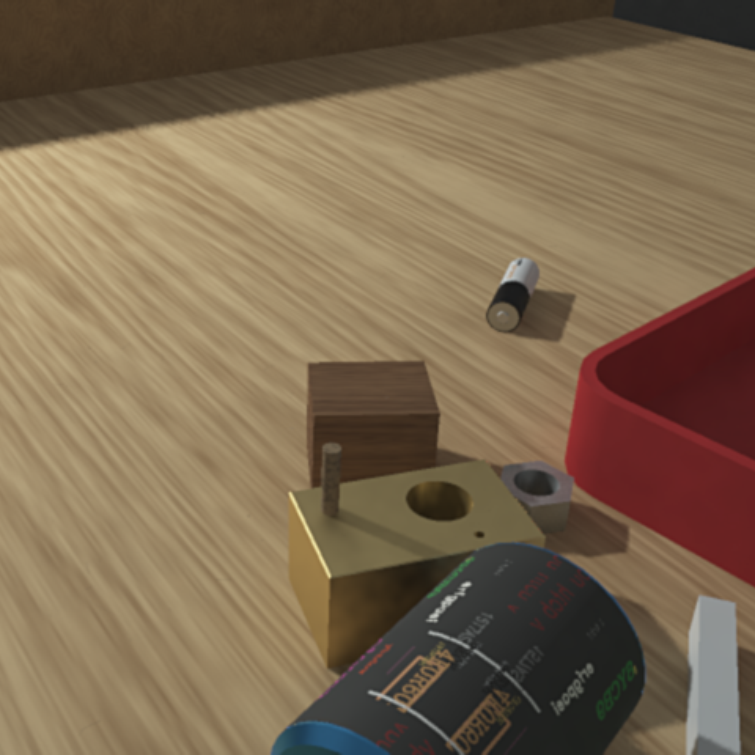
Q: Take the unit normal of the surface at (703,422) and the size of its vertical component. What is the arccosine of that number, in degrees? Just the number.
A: 0
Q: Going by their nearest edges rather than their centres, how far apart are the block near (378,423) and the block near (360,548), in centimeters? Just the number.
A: 3.5
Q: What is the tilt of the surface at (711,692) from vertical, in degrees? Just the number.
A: 90
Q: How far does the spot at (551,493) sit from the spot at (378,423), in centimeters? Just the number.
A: 8.9
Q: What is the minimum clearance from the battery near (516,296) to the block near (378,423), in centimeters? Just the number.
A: 13.4
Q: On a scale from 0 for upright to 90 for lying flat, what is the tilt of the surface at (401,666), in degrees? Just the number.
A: 71
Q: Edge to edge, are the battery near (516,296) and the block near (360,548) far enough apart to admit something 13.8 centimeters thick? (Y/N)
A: Y
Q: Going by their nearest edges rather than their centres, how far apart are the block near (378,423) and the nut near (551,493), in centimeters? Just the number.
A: 3.0
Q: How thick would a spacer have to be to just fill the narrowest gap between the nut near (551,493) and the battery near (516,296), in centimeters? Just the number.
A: 15.9
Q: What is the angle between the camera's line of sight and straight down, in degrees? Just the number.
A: 60
